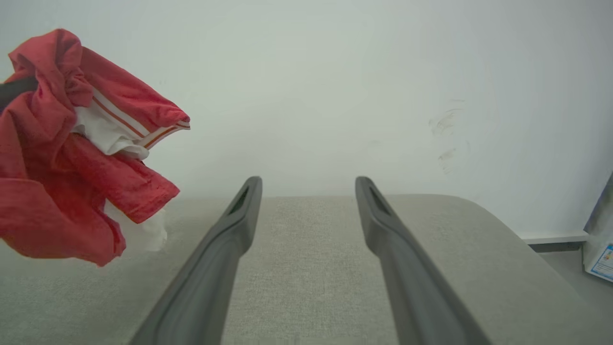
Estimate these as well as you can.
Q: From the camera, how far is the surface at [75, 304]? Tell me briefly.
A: The surface at [75, 304] appears at a camera distance of 27.6cm.
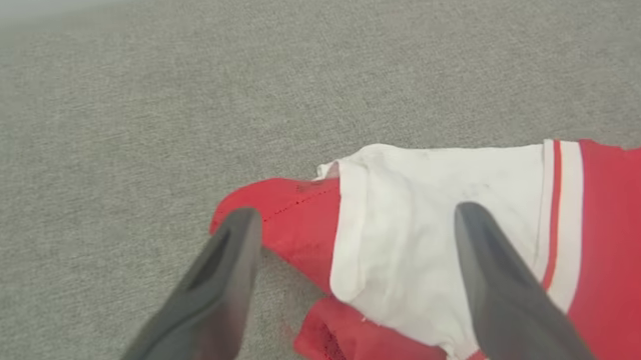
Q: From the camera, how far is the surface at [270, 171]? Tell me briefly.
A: The surface at [270, 171] appears at a camera distance of 25.4cm.
